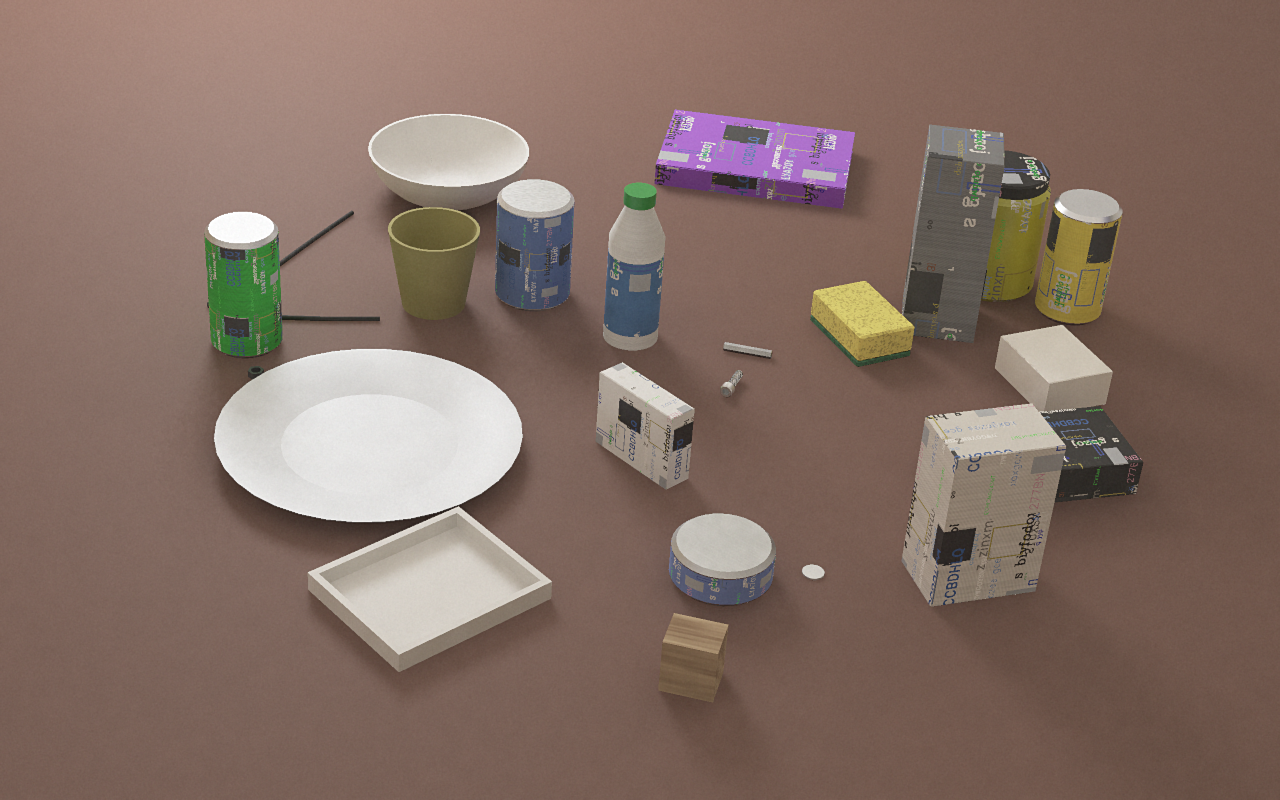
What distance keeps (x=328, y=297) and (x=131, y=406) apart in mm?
253

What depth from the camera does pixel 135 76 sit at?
2.392 meters

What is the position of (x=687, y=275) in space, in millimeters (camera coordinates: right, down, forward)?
(48, -126, 2085)

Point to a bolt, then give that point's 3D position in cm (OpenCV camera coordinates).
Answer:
(731, 384), at (8.4, -1.4, 189.8)

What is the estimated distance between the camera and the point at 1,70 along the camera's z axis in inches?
93.82

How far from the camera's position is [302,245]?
207.8cm

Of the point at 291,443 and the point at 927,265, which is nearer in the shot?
the point at 291,443

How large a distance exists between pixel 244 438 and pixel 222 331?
0.154 metres

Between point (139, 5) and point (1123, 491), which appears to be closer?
point (1123, 491)

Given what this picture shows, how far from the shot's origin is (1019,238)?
6.670 feet

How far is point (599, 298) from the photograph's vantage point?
2036mm

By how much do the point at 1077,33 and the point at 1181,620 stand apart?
120.5 centimetres

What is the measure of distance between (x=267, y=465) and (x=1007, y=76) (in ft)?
3.922

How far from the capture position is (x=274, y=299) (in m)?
1.888

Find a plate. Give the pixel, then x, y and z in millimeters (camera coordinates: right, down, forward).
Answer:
(368, 435), at (-238, 31, 1808)

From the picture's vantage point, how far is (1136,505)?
1798 millimetres

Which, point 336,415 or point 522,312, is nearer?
point 336,415

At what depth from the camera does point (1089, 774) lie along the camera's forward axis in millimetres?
1510

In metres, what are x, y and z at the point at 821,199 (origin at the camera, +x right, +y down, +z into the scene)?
(0.196, -0.216, 2.224)
